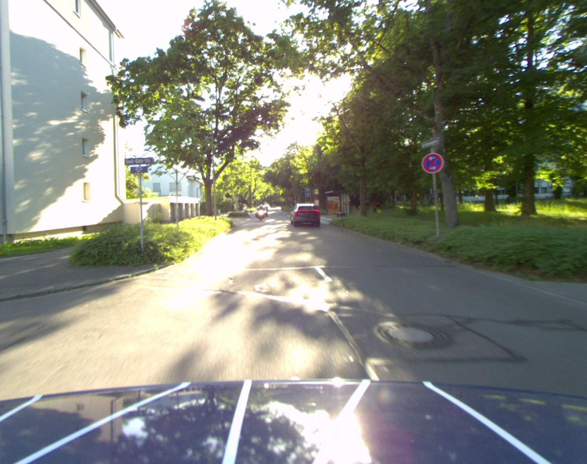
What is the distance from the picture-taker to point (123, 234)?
31.4 ft

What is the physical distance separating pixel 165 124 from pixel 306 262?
8849 millimetres

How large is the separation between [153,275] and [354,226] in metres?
13.5

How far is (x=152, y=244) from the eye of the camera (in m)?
9.93

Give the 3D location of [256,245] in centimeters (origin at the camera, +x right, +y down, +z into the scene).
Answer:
(-171, 55, 1502)

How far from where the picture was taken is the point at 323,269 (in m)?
9.18

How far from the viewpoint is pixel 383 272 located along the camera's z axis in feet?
29.4

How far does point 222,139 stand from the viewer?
78.7 feet

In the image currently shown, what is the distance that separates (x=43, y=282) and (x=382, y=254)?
9.77 metres

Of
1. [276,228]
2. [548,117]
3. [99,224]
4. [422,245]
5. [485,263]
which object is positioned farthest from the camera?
[276,228]

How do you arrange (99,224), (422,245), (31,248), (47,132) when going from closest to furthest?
(422,245)
(31,248)
(47,132)
(99,224)

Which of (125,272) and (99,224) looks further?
(99,224)

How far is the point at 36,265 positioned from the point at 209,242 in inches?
271

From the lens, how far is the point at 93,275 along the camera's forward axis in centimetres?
844

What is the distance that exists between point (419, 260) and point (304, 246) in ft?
15.2

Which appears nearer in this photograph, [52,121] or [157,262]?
[157,262]

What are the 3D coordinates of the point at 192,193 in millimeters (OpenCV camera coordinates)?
(-17844, -6748, 58566)

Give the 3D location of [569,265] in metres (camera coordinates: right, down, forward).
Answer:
(4.96, 0.58, 7.21)

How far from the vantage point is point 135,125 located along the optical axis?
18080mm

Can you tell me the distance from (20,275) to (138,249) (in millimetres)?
2995

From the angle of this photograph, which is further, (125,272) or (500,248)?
(125,272)

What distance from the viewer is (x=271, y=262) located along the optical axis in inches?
409

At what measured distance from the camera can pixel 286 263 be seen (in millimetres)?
10109
